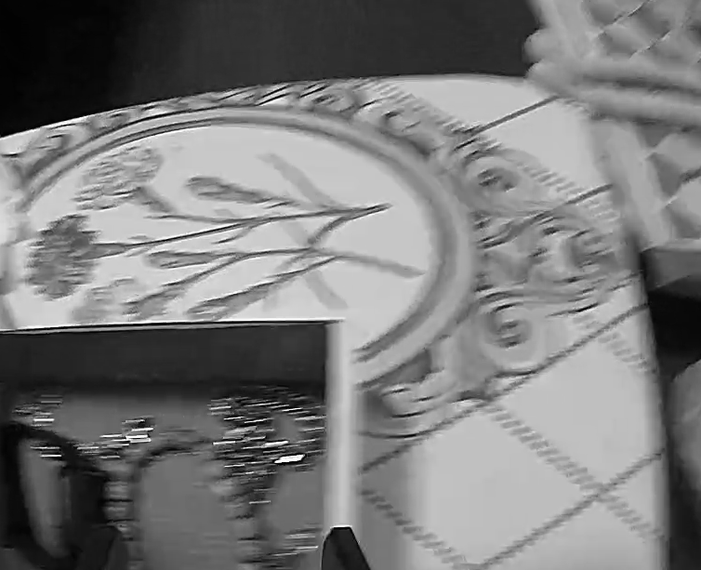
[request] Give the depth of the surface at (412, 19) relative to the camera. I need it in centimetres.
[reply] 97.0
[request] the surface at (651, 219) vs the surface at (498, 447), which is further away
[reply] surface at (651, 219)
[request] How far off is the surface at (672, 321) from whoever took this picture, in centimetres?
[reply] 70.4
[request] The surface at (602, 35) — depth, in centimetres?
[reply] 62.1
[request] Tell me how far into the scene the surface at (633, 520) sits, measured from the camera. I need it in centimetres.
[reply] 20.7
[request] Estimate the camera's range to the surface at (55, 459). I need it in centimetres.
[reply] 22.4
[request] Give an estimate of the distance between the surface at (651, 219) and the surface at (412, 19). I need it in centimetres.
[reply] 62.2
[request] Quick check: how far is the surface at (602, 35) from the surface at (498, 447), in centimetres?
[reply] 61.1
